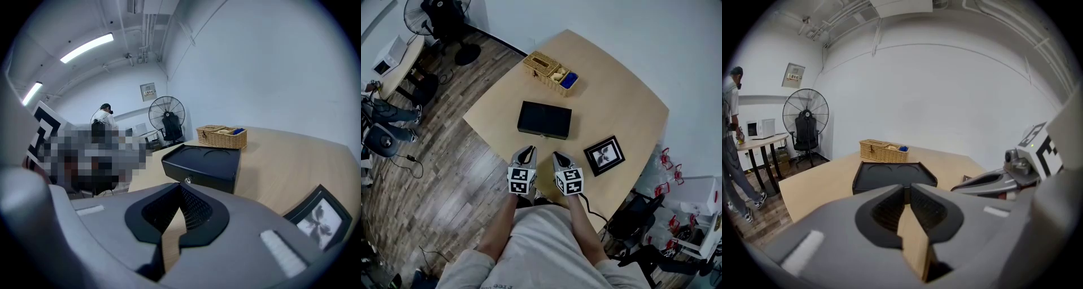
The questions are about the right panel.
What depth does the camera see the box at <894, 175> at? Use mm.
About 258 millimeters
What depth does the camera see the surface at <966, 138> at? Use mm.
About 807 millimeters
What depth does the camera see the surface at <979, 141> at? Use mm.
About 768 millimeters
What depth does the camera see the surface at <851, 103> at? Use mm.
About 1114 millimeters
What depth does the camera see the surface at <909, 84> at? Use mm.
About 862 millimeters
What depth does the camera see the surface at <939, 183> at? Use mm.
About 344 millimeters
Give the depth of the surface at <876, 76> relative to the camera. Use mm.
About 944 millimeters
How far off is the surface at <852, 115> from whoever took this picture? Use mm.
About 1143 millimeters
